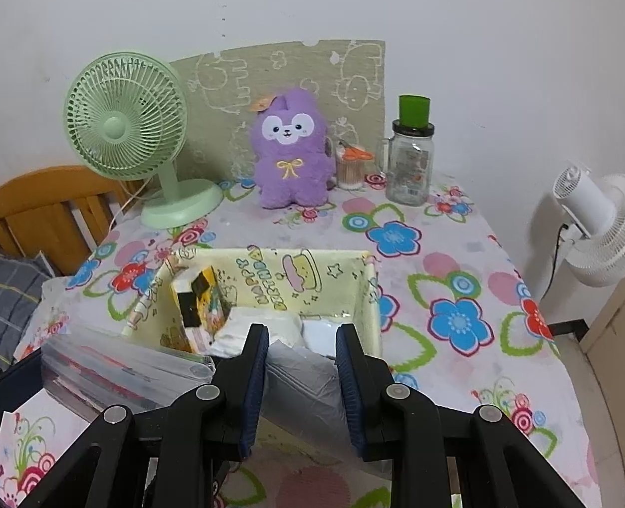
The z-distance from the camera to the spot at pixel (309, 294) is 29.4 centimeters.
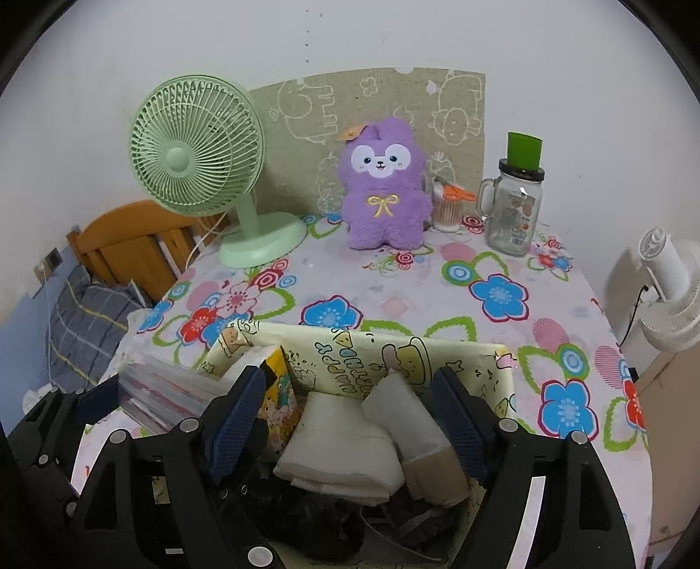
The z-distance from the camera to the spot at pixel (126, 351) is 30.9 centimeters.
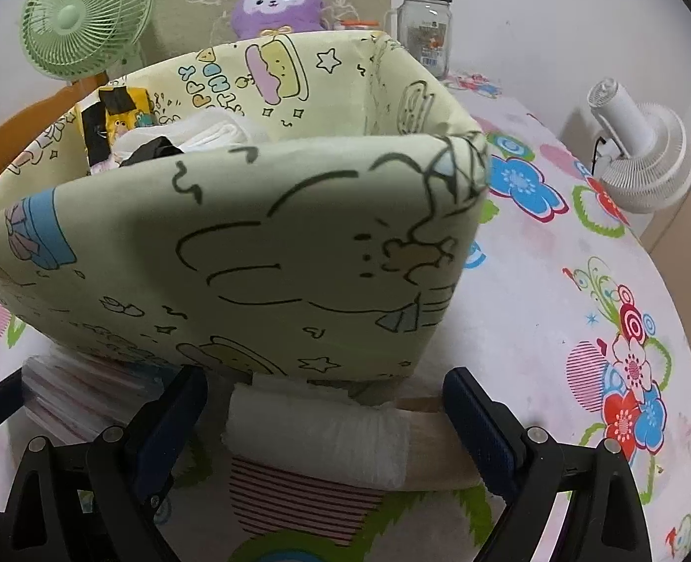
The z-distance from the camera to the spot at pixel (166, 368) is 11.2 centimeters.
